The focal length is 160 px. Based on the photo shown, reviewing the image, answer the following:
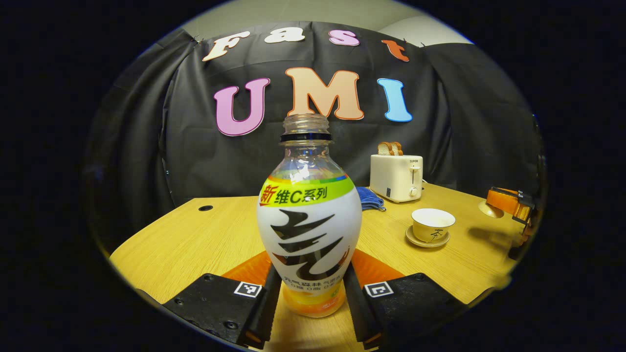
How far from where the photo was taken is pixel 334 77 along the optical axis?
2.046 ft

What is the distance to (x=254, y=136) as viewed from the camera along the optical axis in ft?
2.195

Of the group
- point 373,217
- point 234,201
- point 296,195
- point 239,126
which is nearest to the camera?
point 296,195

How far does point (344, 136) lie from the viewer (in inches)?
28.22

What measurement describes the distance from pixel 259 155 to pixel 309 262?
2.288ft

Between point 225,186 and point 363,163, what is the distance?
70.7 centimetres

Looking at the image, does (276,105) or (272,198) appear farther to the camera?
(276,105)

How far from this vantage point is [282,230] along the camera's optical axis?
0.235 feet

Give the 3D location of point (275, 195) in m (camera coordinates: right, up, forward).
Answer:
(-0.020, -0.009, 0.076)

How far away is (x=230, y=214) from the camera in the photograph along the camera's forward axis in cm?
42.2

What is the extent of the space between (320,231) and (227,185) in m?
0.767

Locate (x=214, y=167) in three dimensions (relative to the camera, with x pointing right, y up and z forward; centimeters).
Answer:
(-50.1, 6.8, 66.4)

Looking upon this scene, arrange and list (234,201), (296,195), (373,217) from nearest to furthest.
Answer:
(296,195) → (373,217) → (234,201)

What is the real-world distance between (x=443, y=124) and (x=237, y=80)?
1.287 m

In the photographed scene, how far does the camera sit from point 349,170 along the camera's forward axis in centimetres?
76.5

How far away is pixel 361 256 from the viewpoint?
10.8 cm

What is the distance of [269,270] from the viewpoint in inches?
3.58

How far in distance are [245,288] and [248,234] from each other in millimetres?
278

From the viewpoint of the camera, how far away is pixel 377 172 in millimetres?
563

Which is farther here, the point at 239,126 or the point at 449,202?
the point at 239,126

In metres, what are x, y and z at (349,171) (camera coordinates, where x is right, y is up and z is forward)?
(0.168, 0.043, 0.766)

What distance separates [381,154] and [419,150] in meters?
0.390

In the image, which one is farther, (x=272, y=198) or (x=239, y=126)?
(x=239, y=126)
